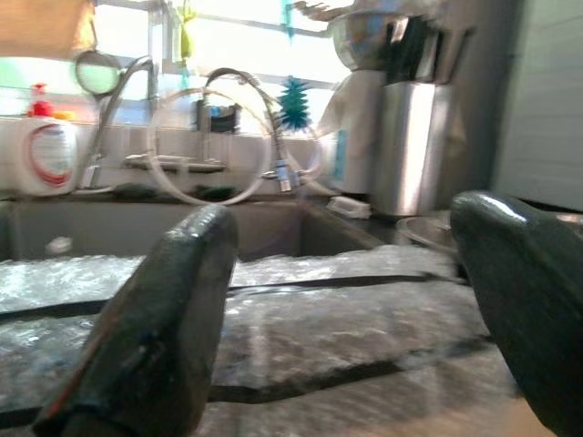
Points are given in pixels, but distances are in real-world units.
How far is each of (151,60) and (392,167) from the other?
17.66 inches

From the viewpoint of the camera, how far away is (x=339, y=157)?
29.00 inches

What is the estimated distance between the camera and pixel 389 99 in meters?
0.618

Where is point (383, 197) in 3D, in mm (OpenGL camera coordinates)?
(162, 24, -624)

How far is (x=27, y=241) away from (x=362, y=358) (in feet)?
2.044

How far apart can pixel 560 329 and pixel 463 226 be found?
3.7 centimetres

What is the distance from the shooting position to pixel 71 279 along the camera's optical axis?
0.802ft

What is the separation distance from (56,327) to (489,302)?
0.725 ft

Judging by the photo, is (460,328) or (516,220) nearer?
(516,220)

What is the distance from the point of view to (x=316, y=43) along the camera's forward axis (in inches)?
30.53

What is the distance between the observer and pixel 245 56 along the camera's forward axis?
0.759 metres

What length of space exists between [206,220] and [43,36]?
0.750 m

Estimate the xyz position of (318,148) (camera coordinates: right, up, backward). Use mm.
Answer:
(62, 134, -786)

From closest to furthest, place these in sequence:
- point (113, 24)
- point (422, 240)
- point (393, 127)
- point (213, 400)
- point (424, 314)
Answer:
point (213, 400) → point (424, 314) → point (422, 240) → point (393, 127) → point (113, 24)

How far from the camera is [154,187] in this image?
0.691m

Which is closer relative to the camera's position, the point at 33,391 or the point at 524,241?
the point at 524,241

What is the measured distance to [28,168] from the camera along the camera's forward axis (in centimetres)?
60.9

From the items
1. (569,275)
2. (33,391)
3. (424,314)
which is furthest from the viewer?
(424,314)

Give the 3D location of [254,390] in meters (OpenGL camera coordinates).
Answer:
(-0.022, -0.113, -0.228)

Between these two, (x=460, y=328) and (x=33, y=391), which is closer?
(x=33, y=391)

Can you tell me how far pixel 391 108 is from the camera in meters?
0.612

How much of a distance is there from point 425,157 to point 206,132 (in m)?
0.400

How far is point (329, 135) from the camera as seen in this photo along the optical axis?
781 mm
